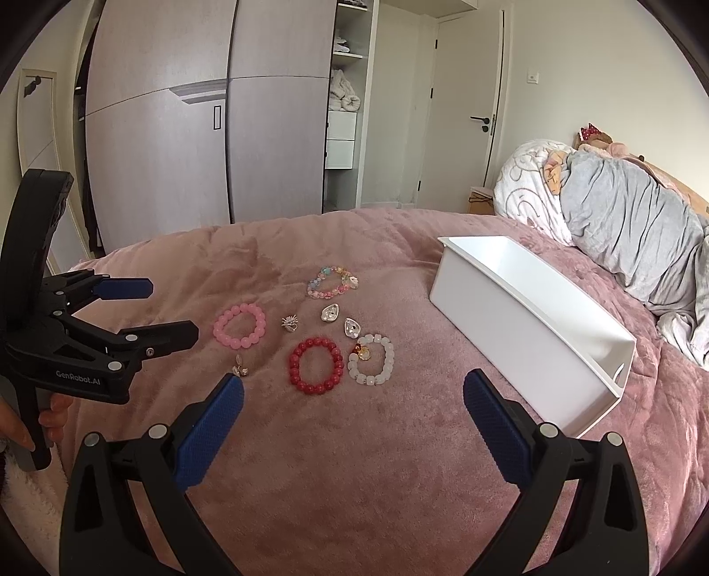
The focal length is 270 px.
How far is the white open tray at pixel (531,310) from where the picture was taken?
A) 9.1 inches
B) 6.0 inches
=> A)
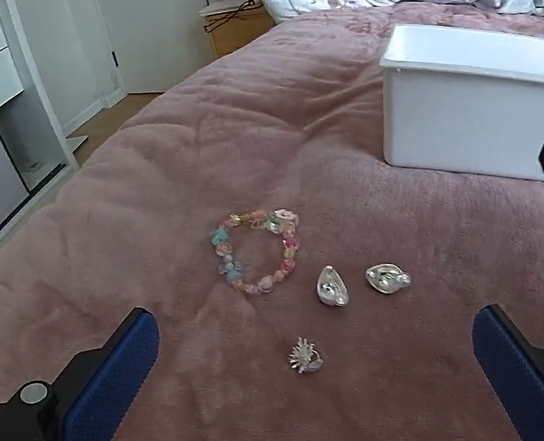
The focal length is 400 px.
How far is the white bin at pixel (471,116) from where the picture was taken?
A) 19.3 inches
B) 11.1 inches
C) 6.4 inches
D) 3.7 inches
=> B)
